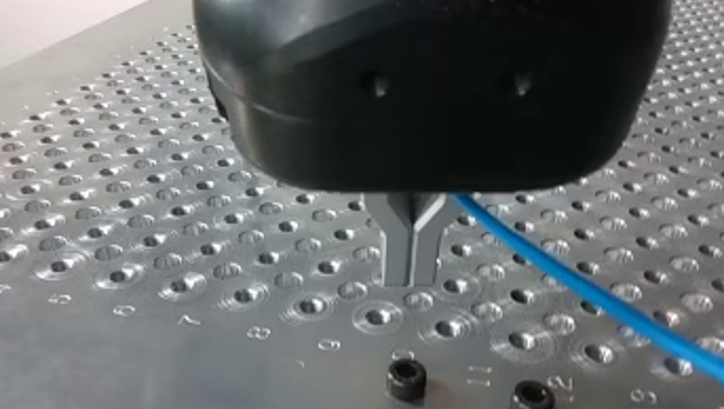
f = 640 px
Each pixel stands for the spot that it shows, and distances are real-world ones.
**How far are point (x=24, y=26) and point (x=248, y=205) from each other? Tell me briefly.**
Somewhere around 1.433 m.

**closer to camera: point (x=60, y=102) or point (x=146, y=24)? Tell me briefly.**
Should be point (x=60, y=102).

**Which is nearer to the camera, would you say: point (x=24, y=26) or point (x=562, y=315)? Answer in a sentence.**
That would be point (x=562, y=315).

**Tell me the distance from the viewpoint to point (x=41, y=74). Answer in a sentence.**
It's about 0.348 m away.

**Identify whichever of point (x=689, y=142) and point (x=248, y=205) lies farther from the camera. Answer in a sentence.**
I'd go with point (x=689, y=142).

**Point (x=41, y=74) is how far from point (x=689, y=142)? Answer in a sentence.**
That's roughly 0.326 m.

